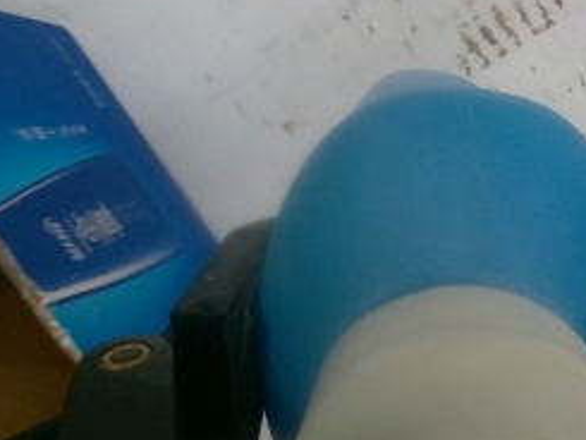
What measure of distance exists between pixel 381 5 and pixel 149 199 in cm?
18.0

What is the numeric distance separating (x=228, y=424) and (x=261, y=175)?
27.8 cm

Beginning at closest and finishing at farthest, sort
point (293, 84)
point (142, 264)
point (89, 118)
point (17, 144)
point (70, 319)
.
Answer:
point (70, 319) < point (17, 144) < point (142, 264) < point (89, 118) < point (293, 84)

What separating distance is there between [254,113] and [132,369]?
0.930ft

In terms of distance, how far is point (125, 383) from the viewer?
0.222 ft

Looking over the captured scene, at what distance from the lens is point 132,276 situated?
26.4cm

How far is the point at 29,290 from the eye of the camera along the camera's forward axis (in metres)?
0.207

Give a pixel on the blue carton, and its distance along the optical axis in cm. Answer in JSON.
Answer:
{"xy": [44, 173], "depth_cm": 25.1}

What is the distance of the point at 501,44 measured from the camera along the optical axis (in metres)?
0.302

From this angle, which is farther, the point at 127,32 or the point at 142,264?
the point at 127,32

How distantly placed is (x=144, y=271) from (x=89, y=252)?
0.114ft

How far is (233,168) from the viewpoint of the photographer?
0.351m

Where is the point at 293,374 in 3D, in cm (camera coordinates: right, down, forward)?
(0.0, 2.3, 7.9)

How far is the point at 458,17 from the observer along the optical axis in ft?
0.994

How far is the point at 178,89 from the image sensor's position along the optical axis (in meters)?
0.345

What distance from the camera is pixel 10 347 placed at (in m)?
0.304

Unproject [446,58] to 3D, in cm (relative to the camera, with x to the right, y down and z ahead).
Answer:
(9.5, -10.0, 31.0)

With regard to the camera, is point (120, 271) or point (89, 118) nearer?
point (120, 271)
